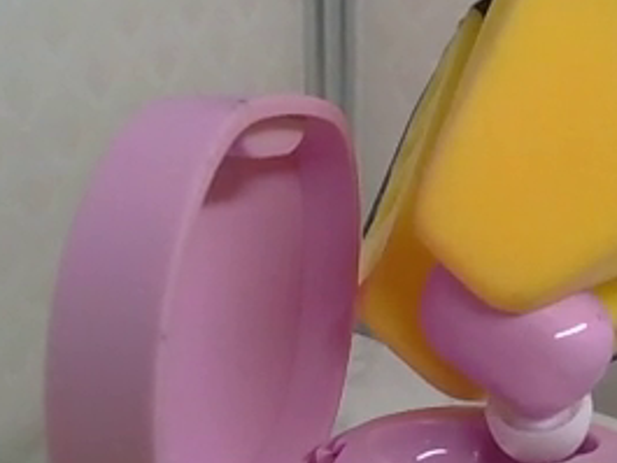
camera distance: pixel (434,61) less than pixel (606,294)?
no
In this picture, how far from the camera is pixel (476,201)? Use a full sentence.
Pixel (476,201) has a depth from the camera of 8.3 centimeters.
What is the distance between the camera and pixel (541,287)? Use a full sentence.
The depth at pixel (541,287) is 8.2 centimeters.
